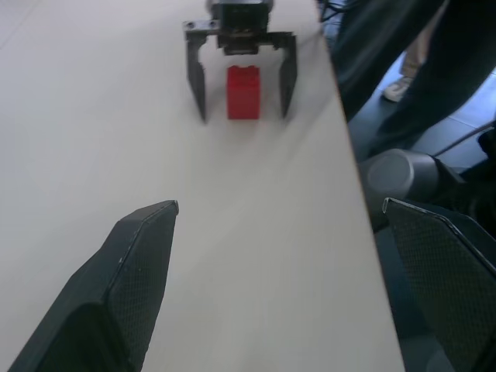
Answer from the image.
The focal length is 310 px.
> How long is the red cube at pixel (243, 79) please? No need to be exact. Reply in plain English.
The real-world length of the red cube at pixel (243, 79) comes to approximately 2 in.
